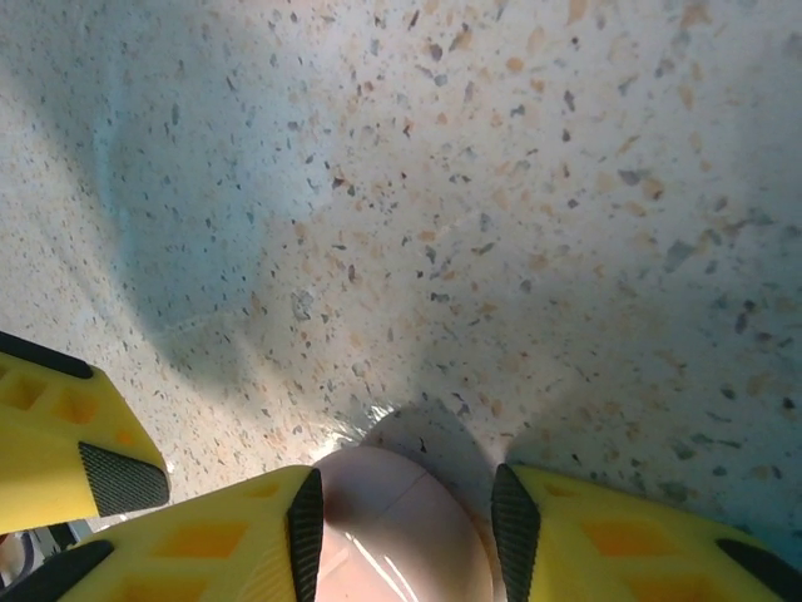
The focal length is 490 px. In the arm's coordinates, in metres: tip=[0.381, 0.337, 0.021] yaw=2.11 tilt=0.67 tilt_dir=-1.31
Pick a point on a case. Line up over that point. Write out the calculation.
Case: at (401, 546)
Where the gripper would land: (410, 488)
Error right in the picture ≈ 0.003 m
Error up in the picture ≈ -0.007 m
Picture right, in the arm's axes = (cos(yaw), sin(yaw)) = (cos(2.11), sin(2.11)) = (-0.513, 0.858)
Picture up, in the arm's axes = (-sin(yaw), cos(yaw)) = (-0.858, -0.513)
Move = error right × picture right + error up × picture up = 0.003 × (-0.513, 0.858) + (-0.007) × (-0.858, -0.513) = (0.004, 0.006) m
Goal = tip + move = (0.381, 0.337) + (0.004, 0.006) = (0.385, 0.343) m
Distance to move = √(0.004² + 0.006²) = 0.007 m
Lined up before the move (within 0.02 m)? 0.007 < 0.02, so yes
